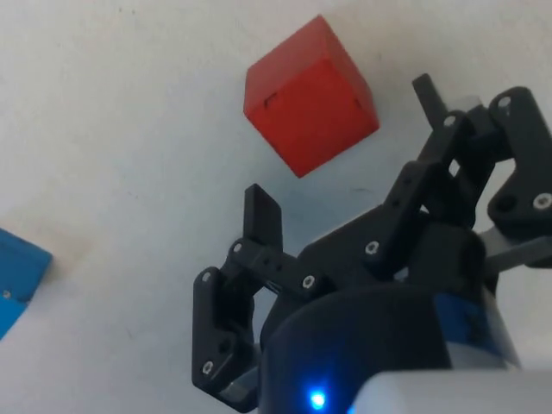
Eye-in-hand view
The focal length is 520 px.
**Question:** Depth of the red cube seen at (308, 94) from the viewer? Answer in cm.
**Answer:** It's 25 cm away.

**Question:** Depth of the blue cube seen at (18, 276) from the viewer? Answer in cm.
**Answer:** It's 35 cm away.

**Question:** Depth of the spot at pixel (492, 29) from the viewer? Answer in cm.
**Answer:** It's 28 cm away.

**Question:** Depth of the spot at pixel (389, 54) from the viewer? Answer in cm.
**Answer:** It's 29 cm away.

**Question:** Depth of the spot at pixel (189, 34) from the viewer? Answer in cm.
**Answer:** It's 28 cm away.

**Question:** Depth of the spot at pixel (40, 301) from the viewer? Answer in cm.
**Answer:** It's 41 cm away.

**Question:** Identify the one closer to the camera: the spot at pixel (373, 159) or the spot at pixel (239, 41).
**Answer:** It's the spot at pixel (239, 41).

